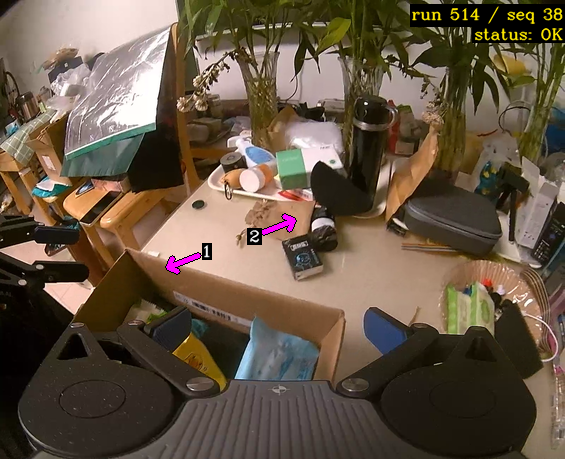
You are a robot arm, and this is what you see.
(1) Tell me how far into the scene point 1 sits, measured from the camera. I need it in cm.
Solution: 27.7 centimetres
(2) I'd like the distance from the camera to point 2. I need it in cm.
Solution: 52.3 centimetres
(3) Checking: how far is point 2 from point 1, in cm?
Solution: 29.8 centimetres
